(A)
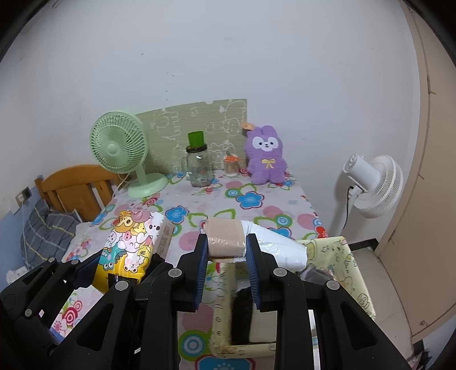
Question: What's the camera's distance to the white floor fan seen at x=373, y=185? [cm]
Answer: I'd say 52.1 cm.

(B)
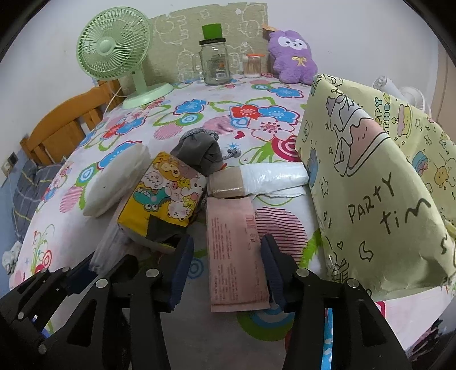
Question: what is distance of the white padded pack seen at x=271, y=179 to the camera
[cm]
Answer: Roughly 15.2 cm.

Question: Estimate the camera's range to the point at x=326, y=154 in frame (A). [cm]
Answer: Its depth is about 67.5 cm.

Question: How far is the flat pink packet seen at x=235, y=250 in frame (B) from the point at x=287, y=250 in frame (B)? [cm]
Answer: The distance is about 4.1 cm.

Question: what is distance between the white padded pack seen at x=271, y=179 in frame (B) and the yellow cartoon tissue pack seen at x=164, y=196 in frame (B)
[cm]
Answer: Close to 9.1 cm.

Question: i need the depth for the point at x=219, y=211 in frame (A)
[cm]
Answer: The depth is 48.6 cm.

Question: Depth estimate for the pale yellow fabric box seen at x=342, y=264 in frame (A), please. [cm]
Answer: Its depth is about 20.9 cm.

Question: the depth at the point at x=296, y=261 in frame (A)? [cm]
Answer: It's 13.2 cm away.

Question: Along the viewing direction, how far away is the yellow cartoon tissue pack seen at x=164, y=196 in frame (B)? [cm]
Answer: I'd estimate 12.7 cm.

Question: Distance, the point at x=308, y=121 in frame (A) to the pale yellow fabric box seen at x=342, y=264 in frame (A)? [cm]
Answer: My estimate is 58.7 cm.

